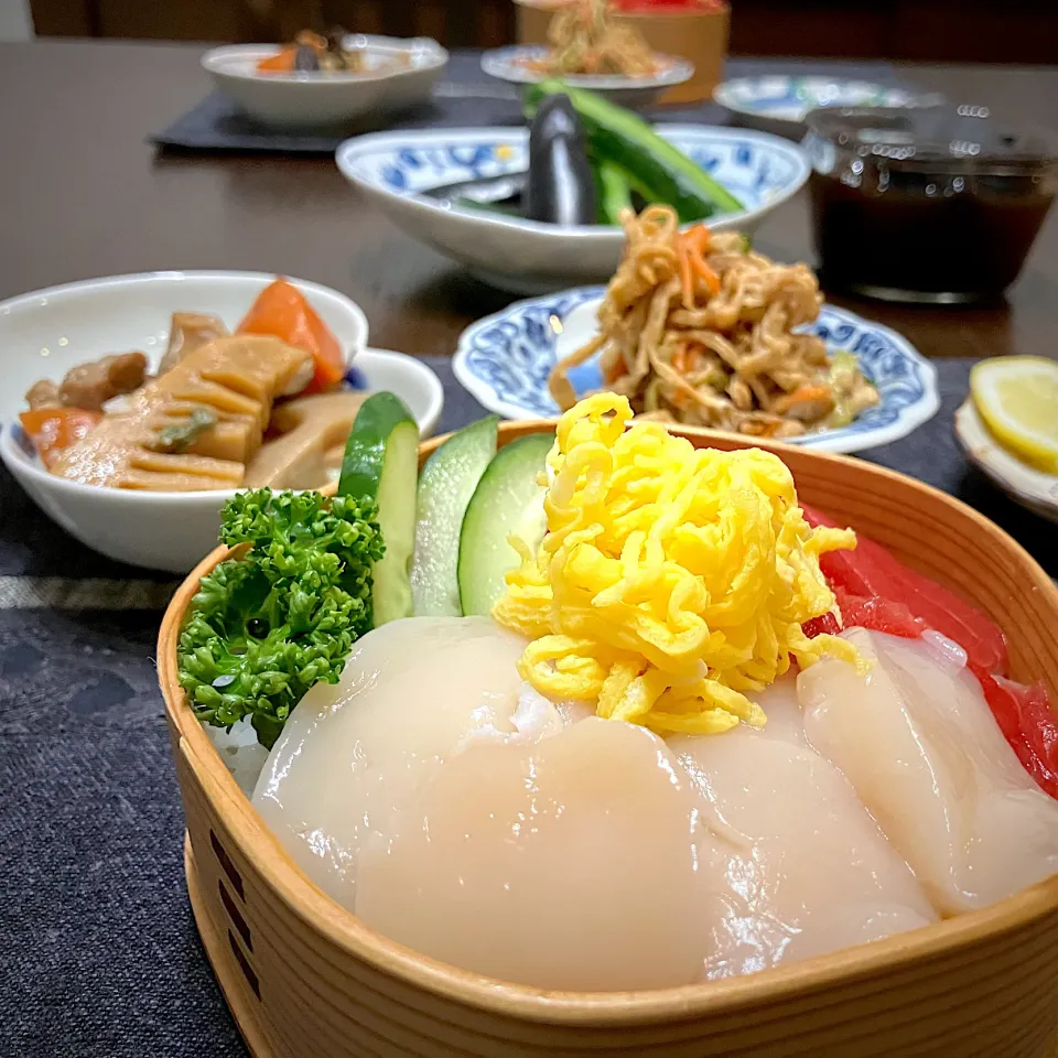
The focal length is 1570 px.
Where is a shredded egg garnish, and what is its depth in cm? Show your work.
Location: (668, 575)
Edge pixels: (549, 476), (856, 661)
Apparent span = sqrt((856 - 549)^2 + (661 - 476)^2) = 358 px
Real span: about 6.6 cm
Distance from the camera = focal length * real span / apparent span = 1570 * 6.6 / 358 = 28.9 cm
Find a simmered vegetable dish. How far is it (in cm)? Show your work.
Location: (206, 408)
Edge pixels: (31, 438), (362, 395)
Apparent span = sqrt((362 - 31)^2 + (438 - 395)^2) = 334 px
Real span: about 8.3 cm
Distance from the camera = focal length * real span / apparent span = 1570 * 8.3 / 334 = 39.0 cm
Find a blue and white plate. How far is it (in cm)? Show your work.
Location: (572, 323)
Edge pixels: (460, 346), (936, 386)
Apparent span = sqrt((936 - 460)^2 + (386 - 346)^2) = 478 px
Real span: about 13.8 cm
Distance from the camera = focal length * real span / apparent span = 1570 * 13.8 / 478 = 45.3 cm
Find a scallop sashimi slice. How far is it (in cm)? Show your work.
Location: (551, 863)
Edge pixels: (359, 873), (720, 860)
Apparent span = sqrt((720 - 359)^2 + (873 - 860)^2) = 361 px
Real span: about 6.1 cm
Distance from the camera = focal length * real span / apparent span = 1570 * 6.1 / 361 = 26.5 cm
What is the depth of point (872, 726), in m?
0.281
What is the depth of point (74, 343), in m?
0.442
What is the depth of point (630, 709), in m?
0.281
